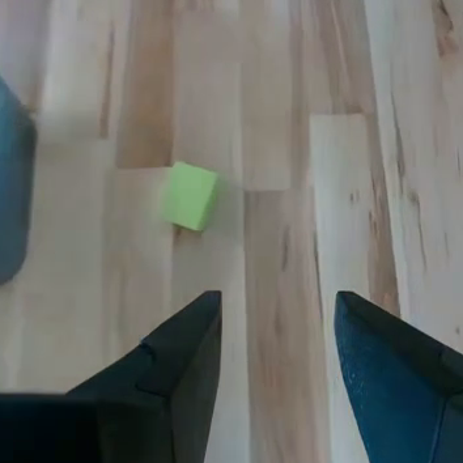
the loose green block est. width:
0.033 m
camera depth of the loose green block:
0.249 m
